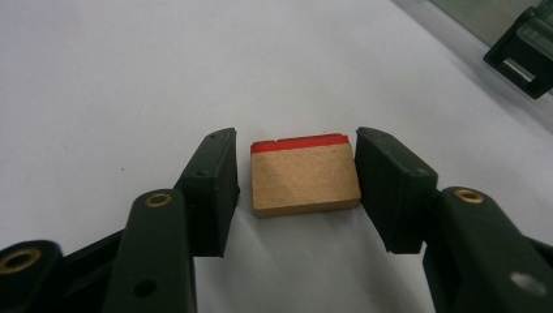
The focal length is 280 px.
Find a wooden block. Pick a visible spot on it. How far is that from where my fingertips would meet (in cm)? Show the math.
Where the fingertips would meet: pixel (298, 173), depth ≈ 11.2 cm
Wooden block: pixel (303, 178), depth ≈ 8.6 cm
Forward = object depth - fingertip depth = 8.6 - 11.2 = -2.6 cm
Right of the fingertips ≈ -0.1 cm
Down from the fingertips ≈ 0.0 cm
Total distance = sqrt(forward^2 + right^2 + down^2) = sqrt((-2.6)^2 + (-0.1)^2 + 0.0^2) = 2.6 cm
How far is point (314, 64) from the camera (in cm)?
12.9
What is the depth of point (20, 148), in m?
0.122
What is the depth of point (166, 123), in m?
0.122
